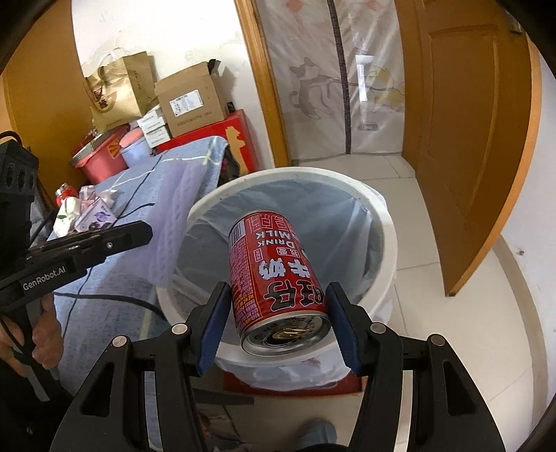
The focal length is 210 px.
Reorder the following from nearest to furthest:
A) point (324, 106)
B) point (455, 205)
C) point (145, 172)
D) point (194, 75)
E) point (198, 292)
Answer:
point (198, 292)
point (145, 172)
point (455, 205)
point (194, 75)
point (324, 106)

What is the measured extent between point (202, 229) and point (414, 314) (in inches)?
26.52

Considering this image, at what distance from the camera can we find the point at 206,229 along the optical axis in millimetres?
276

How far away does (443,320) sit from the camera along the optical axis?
503 mm

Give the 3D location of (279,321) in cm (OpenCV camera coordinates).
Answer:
(0.1, 3.6, 8.4)

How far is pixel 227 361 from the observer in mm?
130

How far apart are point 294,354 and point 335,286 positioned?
5.6cm

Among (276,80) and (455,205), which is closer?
(455,205)

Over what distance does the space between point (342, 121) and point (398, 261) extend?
88.5 cm

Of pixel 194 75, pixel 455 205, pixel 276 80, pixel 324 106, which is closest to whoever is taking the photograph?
pixel 455 205

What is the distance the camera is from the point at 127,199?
0.35 m

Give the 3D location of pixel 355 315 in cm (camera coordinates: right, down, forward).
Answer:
(3.3, 3.4, 8.0)

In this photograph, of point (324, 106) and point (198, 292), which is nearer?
point (198, 292)

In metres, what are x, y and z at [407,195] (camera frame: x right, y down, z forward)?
(0.673, -0.195, 0.938)

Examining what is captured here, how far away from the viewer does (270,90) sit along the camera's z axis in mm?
783

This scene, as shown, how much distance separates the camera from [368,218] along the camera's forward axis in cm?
20.9

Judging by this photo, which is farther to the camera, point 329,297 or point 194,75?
point 194,75

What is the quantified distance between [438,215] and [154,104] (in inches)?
51.54

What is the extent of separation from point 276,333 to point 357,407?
59.3cm

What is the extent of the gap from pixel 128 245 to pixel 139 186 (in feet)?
1.06

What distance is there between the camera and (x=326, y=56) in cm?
83.2

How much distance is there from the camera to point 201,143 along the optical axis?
0.46m

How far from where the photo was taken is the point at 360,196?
221 mm
